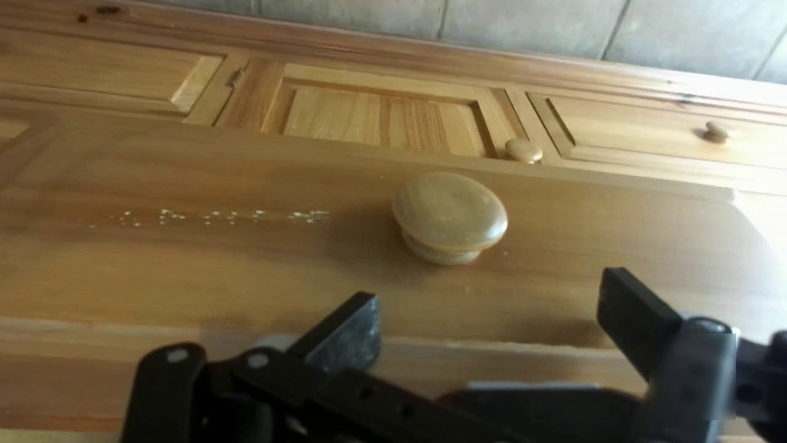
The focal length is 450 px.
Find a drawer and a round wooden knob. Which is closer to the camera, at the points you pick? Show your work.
Drawer: at (616, 131), depth ≈ 62.2 cm
Round wooden knob: at (523, 149), depth ≈ 53.0 cm
Depths: 53.0 < 62.2
Closer to the camera: round wooden knob
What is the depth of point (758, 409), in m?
0.113
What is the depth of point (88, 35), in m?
0.619
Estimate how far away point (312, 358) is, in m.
0.107
